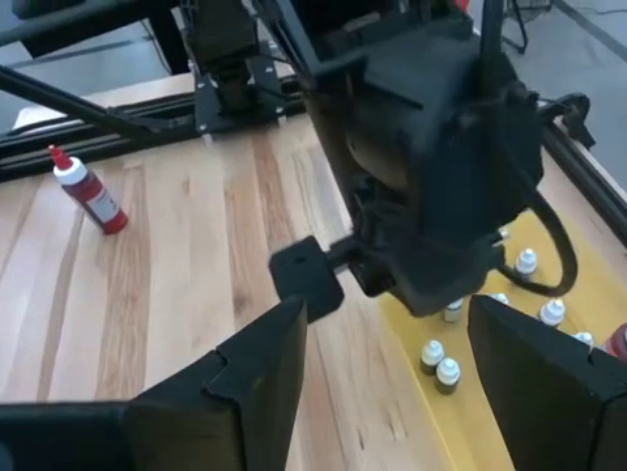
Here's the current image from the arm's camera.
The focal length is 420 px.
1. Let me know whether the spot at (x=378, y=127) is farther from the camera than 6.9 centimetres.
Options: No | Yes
Yes
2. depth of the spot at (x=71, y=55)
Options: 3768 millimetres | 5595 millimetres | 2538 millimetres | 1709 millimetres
2538 millimetres
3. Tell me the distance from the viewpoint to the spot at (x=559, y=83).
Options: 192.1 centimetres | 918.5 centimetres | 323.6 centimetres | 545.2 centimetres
192.1 centimetres
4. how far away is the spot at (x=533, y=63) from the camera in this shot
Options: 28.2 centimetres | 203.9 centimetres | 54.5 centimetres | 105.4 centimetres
203.9 centimetres
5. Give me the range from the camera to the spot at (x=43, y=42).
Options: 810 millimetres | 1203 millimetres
810 millimetres
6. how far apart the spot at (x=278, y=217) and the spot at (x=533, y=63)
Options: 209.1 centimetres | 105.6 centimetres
209.1 centimetres
